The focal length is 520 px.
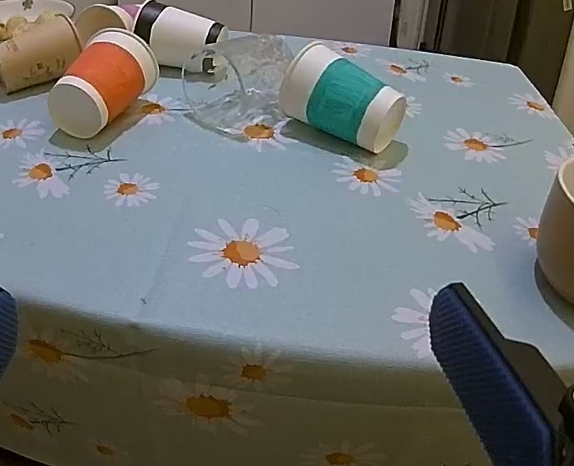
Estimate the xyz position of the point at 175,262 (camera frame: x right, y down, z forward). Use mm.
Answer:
(-66, 18, 302)

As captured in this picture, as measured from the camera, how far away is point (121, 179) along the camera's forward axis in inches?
14.26

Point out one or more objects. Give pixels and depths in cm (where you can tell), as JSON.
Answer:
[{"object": "brown paper cup", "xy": [35, 53], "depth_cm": 44.0}, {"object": "daisy-print cloth", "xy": [194, 197], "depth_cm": 35.5}, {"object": "black-and-white cup", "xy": [181, 26], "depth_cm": 49.1}, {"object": "orange-sleeved cup", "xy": [102, 91], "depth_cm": 37.9}, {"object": "teal-sleeved cup", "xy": [342, 95], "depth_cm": 39.7}, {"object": "clear glass", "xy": [240, 84]}]

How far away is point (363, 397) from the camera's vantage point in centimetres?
27.4

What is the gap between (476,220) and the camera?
36.3cm

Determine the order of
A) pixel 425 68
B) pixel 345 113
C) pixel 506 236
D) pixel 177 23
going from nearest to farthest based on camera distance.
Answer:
1. pixel 506 236
2. pixel 345 113
3. pixel 177 23
4. pixel 425 68

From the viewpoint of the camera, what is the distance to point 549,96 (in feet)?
4.176

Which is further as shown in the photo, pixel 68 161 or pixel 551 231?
pixel 68 161

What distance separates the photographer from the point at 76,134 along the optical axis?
1.286 feet

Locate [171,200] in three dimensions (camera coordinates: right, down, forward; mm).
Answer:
(-80, -22, 350)

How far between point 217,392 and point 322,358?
67 mm

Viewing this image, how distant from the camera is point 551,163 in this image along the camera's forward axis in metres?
0.439

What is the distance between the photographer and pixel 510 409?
0.270 ft

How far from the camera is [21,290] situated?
0.266 m

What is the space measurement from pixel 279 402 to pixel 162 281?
0.098 meters

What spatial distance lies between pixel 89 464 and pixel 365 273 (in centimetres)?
28.7

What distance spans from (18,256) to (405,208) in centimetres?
26.6

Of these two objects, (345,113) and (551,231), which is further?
(345,113)
